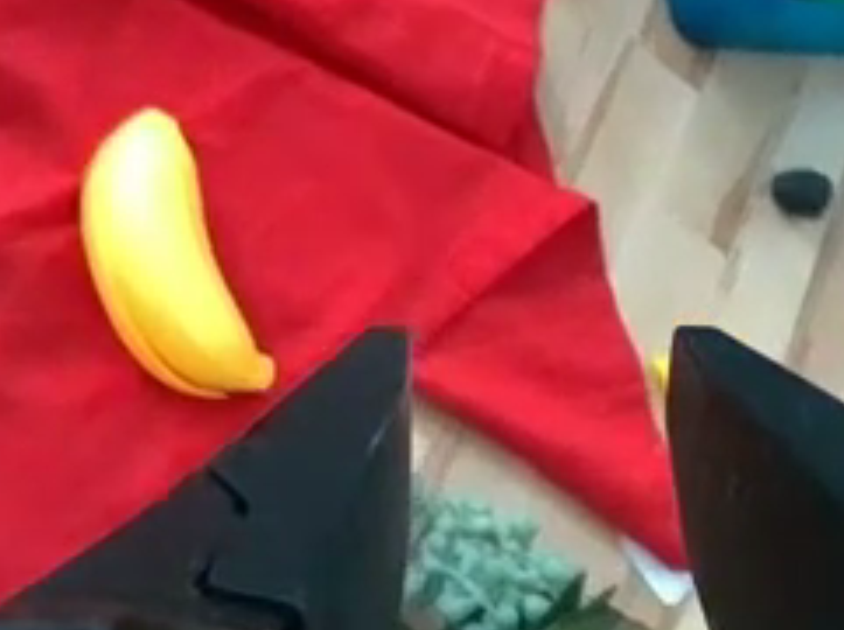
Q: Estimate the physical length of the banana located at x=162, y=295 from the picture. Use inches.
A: 3.6 in
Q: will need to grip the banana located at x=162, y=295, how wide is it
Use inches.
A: 1.4 in
